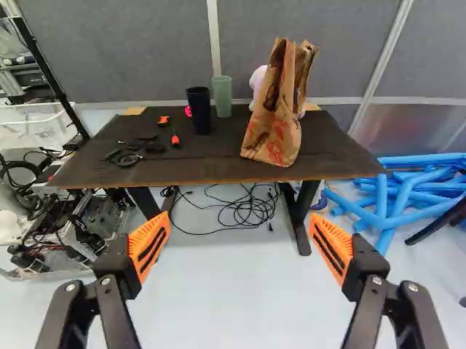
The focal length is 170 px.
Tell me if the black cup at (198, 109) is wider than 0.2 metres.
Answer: no
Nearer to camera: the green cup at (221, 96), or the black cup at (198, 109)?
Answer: Closer: the black cup
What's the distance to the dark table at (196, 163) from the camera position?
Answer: It's 0.604 metres away.
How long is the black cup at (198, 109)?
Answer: I'd put the black cup at (198, 109) at 0.184 metres.
